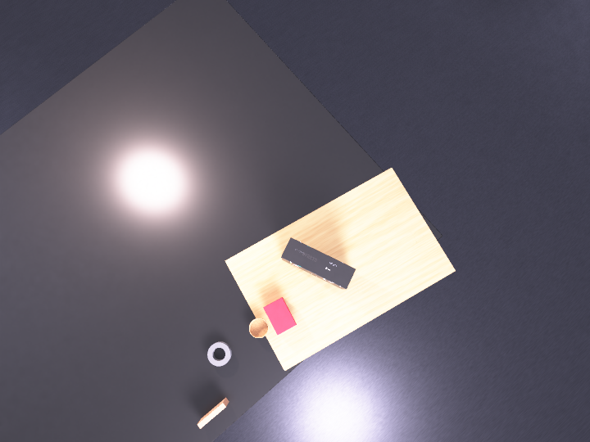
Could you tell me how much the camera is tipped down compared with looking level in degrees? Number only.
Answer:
82
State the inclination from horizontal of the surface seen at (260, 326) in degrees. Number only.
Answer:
0
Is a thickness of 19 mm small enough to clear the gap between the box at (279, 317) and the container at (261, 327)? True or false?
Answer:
False
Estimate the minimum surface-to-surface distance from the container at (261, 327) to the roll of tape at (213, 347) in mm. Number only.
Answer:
65
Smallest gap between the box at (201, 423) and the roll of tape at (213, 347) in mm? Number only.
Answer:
79
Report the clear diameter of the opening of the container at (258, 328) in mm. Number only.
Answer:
46
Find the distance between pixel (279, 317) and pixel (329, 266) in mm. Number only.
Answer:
188
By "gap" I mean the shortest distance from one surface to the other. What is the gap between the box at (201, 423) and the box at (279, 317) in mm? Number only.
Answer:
200
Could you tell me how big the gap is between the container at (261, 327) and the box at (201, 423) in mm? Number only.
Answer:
164
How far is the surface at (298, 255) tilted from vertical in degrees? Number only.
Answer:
90
